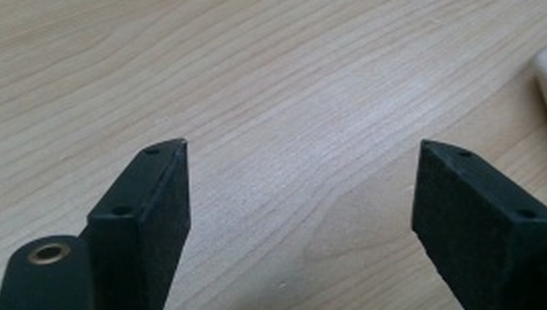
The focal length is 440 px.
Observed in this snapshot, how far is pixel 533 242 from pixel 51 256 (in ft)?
0.250

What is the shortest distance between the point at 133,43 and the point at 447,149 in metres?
0.143

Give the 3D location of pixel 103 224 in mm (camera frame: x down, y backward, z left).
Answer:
(11, -69, 27)

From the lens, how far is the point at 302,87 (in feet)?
0.576

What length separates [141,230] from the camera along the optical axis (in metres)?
0.069

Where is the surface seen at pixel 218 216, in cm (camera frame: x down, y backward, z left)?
(2.1, -14.7, 1.9)

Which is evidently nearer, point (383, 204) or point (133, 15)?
point (383, 204)

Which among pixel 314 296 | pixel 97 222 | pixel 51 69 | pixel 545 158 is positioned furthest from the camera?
pixel 51 69

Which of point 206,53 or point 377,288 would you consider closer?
point 377,288

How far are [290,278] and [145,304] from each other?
0.231 ft

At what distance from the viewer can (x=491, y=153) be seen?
6.28 inches

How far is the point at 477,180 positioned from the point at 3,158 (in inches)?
6.22

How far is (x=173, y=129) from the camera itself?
0.165m

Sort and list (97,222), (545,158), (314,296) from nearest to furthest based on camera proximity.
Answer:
1. (97,222)
2. (314,296)
3. (545,158)

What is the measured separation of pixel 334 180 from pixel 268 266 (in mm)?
38

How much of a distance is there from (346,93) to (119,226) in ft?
0.404

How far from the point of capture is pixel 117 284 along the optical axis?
0.235 feet

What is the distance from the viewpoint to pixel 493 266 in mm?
75

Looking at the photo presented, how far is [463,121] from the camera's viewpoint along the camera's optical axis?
0.547 feet

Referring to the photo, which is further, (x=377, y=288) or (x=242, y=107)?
(x=242, y=107)

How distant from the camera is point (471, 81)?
6.96 inches

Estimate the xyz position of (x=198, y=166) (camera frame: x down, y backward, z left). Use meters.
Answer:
(0.004, -0.157, 0.027)

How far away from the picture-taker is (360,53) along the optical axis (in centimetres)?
18.5
